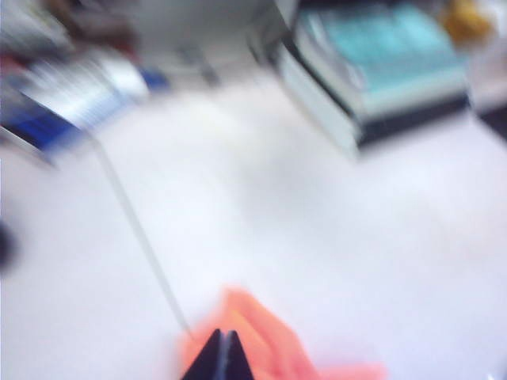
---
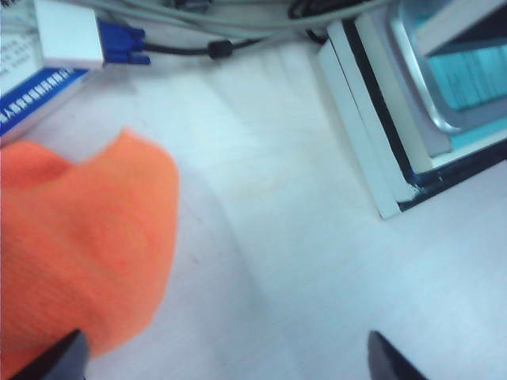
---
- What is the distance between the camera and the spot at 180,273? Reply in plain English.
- Seen from the camera, the spot at 180,273 lies at a depth of 0.293 m.
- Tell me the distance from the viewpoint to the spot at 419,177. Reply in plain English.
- The camera sees the spot at 419,177 at a depth of 0.385 m.
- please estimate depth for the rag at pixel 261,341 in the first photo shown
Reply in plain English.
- The estimated depth of the rag at pixel 261,341 in the first photo shown from the camera is 0.358 m.
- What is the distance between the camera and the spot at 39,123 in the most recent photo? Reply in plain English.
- The camera is separated from the spot at 39,123 in the most recent photo by 0.269 m.
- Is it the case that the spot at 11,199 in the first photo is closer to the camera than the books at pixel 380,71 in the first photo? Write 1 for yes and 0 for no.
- 1
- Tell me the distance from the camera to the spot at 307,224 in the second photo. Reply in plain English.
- Measured from the camera, the spot at 307,224 in the second photo is 0.364 m away.
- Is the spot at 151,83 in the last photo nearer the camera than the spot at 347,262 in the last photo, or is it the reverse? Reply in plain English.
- Of the spot at 151,83 in the last photo and the spot at 347,262 in the last photo, the shallower in depth is the spot at 151,83 in the last photo.
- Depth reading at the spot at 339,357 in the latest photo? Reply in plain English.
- As far as I can tell, the spot at 339,357 in the latest photo is 0.347 m from the camera.
